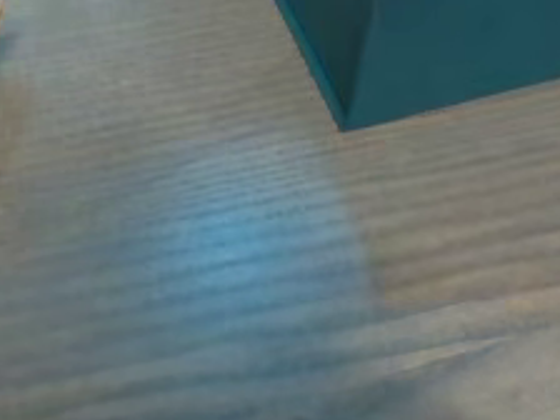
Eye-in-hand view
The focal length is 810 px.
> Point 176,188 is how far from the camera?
23.2 centimeters
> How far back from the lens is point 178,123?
24.5 centimeters
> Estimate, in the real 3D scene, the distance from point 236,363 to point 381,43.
9.1 centimeters
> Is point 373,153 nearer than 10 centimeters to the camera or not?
no
